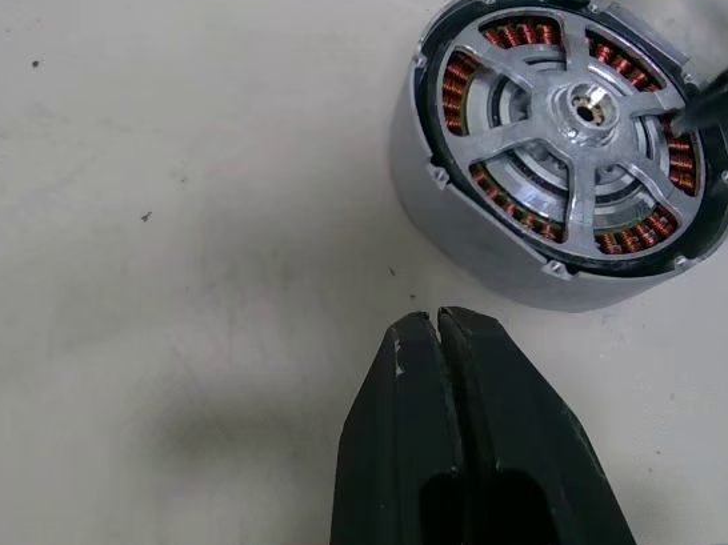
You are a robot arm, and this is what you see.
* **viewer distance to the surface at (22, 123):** 13.3 cm
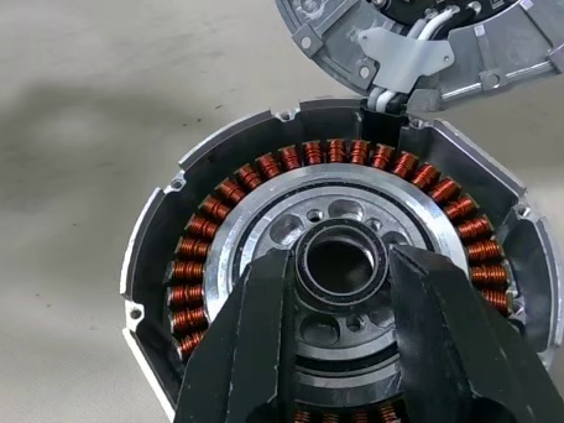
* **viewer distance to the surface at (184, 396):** 6.2 cm
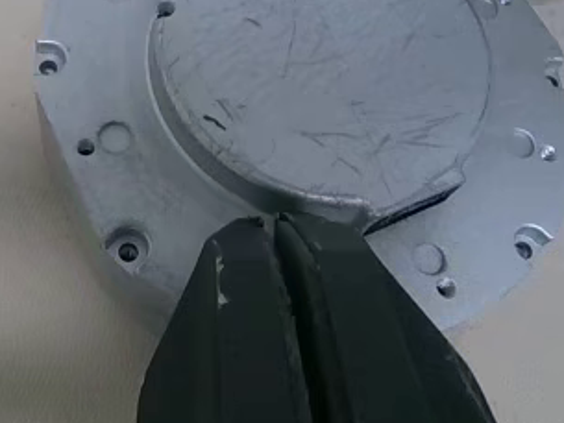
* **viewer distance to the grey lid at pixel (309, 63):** 11.2 cm
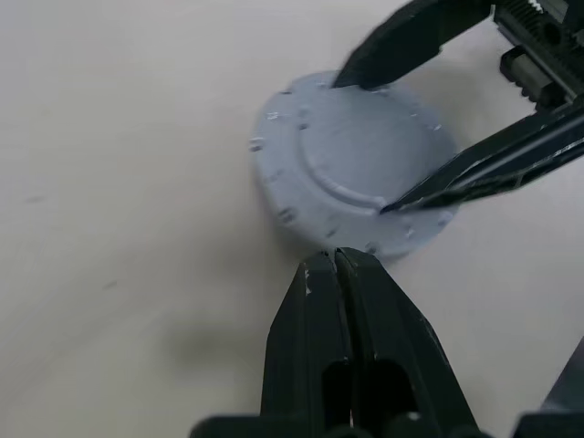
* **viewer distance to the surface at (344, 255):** 9.0 cm
